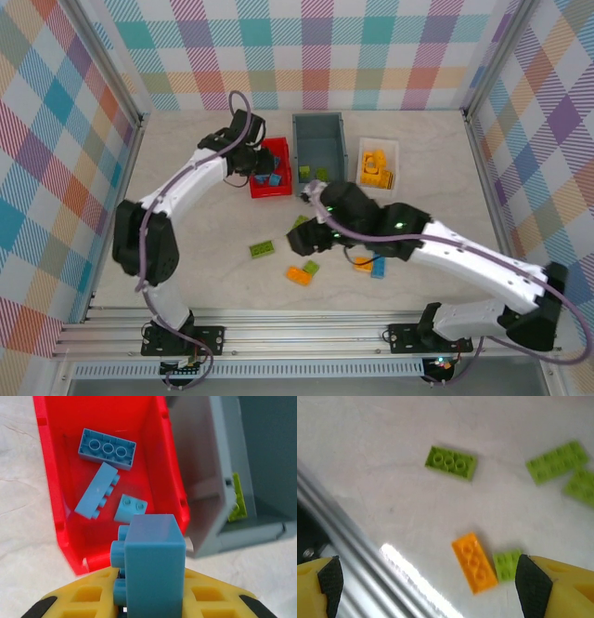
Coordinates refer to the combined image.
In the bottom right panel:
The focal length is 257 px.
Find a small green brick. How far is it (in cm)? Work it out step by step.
Location: (507, 564)
Opposite edges: (506, 551), (512, 579)
Span in the image = sqrt((512 - 506)^2 + (579 - 551)^2) = 29 px
Physical span ≈ 3.1 cm
Distance from the camera = focal length * physical span / span in the image = 257 * 3.1 / 29 = 27.5 cm
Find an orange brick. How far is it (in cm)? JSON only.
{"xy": [474, 563], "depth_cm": 29.7}
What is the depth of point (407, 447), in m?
0.391
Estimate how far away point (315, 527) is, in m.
0.402
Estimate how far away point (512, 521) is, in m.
0.312
